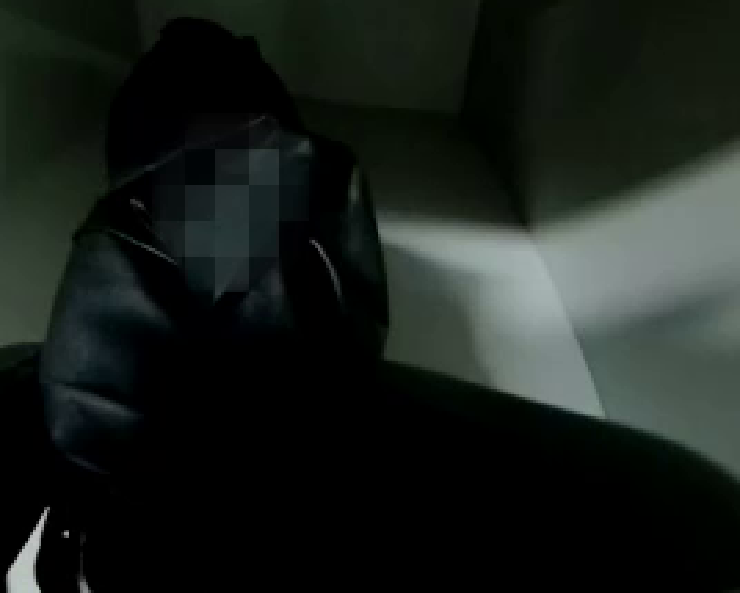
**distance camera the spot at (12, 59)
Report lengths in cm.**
Approx. 13.5 cm

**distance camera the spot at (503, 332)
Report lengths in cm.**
Approx. 18.0 cm

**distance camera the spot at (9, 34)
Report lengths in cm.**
Approx. 12.6 cm

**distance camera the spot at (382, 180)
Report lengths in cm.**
Approx. 24.4 cm

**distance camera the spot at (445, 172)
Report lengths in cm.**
Approx. 26.2 cm

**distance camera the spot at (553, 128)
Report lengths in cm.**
Approx. 20.6 cm

